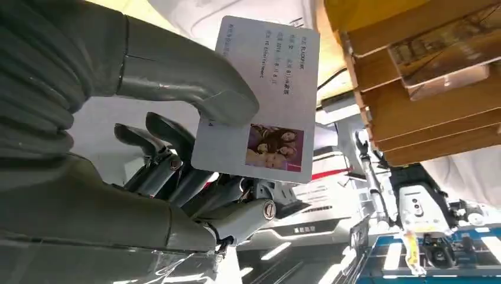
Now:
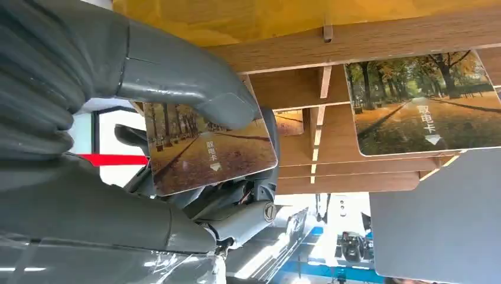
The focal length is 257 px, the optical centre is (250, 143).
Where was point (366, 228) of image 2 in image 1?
[451, 227]
